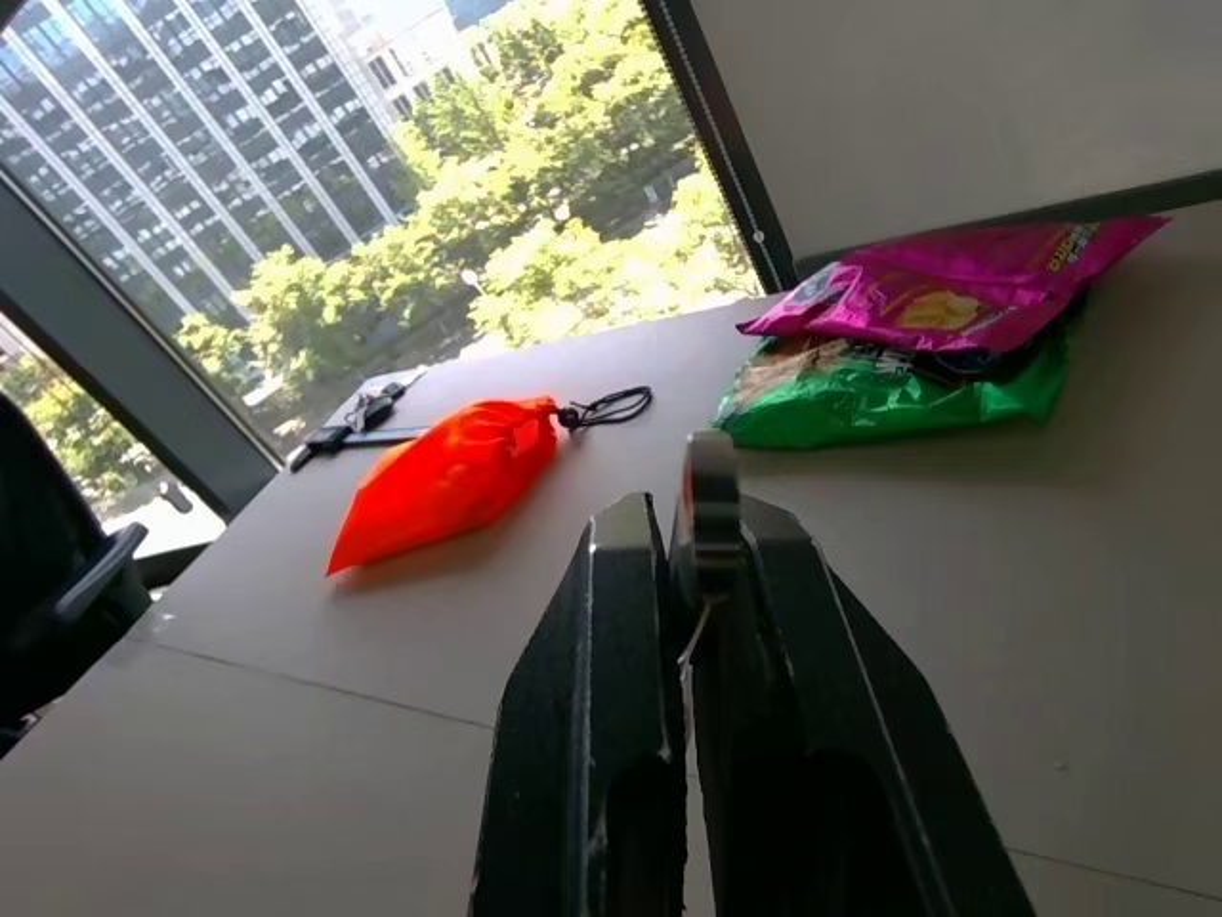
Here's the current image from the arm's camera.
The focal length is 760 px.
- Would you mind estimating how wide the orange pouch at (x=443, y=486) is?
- 7.5 centimetres
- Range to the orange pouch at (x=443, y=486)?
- 53.6 centimetres
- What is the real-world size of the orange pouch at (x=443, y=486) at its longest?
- 18.5 centimetres
